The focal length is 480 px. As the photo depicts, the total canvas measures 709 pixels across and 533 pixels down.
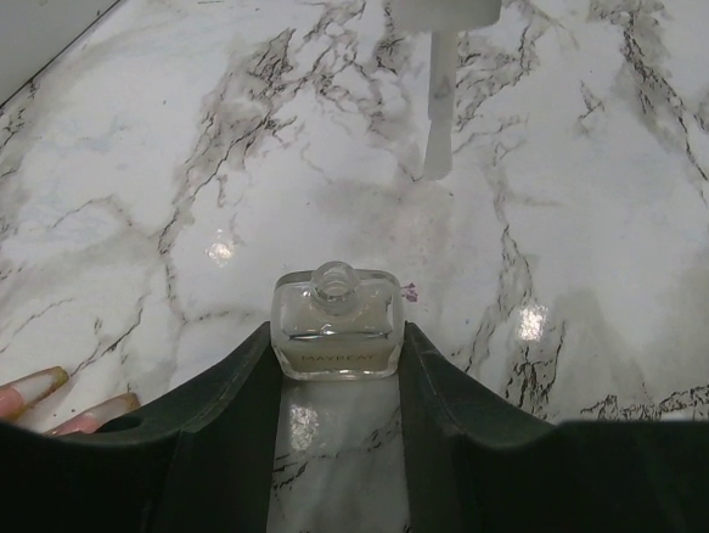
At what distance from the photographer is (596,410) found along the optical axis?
0.14m

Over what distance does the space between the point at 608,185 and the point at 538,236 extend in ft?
0.14

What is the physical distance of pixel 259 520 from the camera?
4.09 inches

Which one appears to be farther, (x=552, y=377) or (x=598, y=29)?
(x=598, y=29)

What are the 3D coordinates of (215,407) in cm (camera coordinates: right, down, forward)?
(-2.4, 2.4, 8.3)

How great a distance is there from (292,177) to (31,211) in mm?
98

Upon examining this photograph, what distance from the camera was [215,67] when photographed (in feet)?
0.73

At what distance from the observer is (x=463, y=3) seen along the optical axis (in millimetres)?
66

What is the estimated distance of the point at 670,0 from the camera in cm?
25.6

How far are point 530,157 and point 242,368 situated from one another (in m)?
0.15

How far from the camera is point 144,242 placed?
0.17 m

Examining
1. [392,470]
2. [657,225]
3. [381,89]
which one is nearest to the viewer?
[392,470]

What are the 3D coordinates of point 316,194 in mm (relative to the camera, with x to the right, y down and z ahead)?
(-15, -28, 185)

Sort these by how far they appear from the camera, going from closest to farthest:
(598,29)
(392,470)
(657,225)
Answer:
1. (392,470)
2. (657,225)
3. (598,29)

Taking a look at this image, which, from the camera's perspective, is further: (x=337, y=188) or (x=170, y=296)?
(x=337, y=188)

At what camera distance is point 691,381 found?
0.492 feet

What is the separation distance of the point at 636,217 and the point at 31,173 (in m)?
0.24

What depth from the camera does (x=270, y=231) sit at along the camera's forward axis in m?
0.18

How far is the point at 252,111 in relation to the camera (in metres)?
0.21

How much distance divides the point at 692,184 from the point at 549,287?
3.33 inches

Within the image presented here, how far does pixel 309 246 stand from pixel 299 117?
0.217 ft

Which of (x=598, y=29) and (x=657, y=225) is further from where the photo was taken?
(x=598, y=29)

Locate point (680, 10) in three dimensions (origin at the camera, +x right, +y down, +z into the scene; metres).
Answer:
(0.174, -0.137, 0.252)
